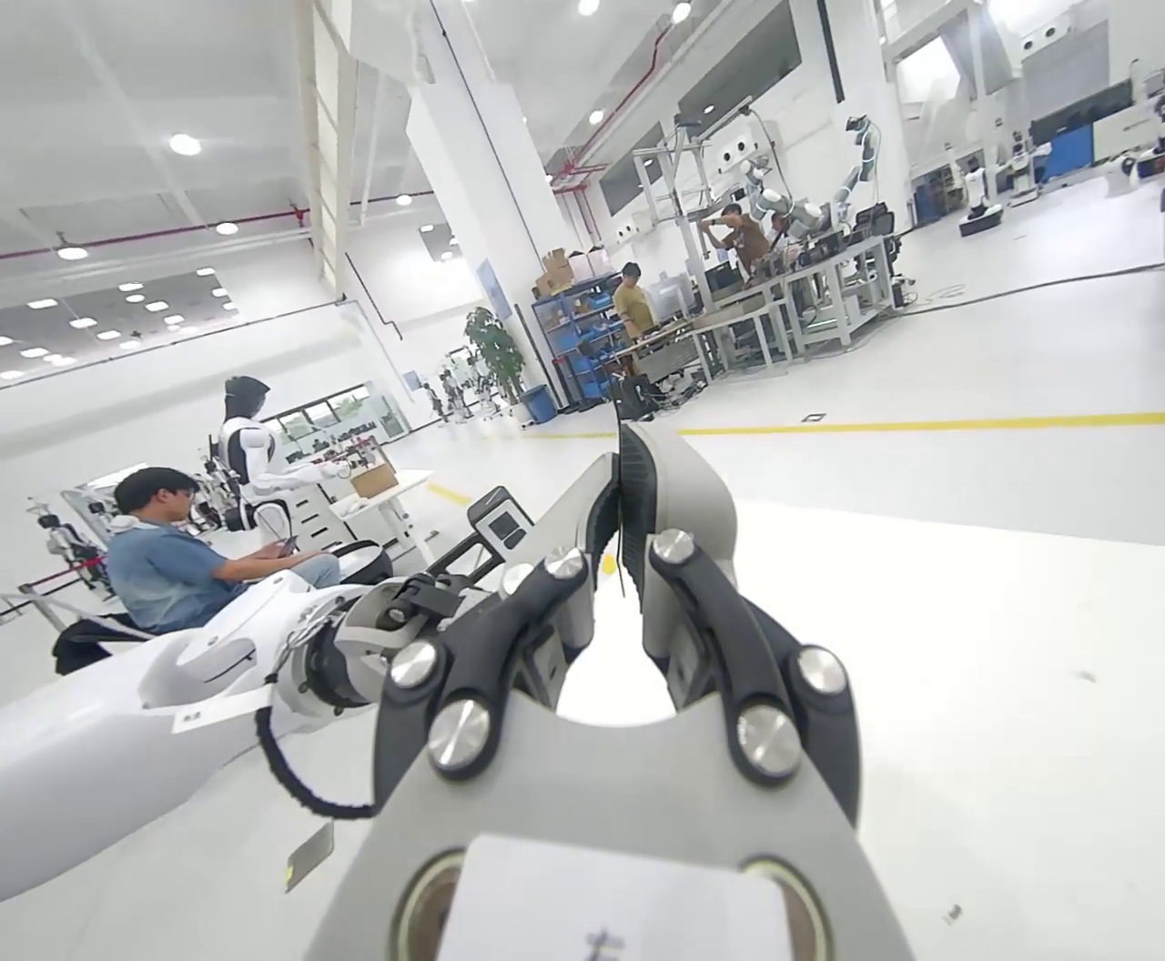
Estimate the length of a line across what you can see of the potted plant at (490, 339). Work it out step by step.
Physical size ~ 130.5 cm
Edge pixels: (472, 311), (524, 390)
Apparent size = sqrt((524 - 472)**2 + (390 - 311)**2) = 95 px
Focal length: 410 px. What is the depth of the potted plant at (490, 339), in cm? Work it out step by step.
Distance = focal length * physical size / apparent size = 410 * 130.5 / 95 = 563.2 cm
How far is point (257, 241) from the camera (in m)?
6.24
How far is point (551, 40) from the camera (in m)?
5.07
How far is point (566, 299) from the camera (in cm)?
501.8
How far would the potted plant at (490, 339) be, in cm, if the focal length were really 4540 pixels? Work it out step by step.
Distance = focal length * physical size / apparent size = 4540 * 130.5 / 95 = 6236.5 cm
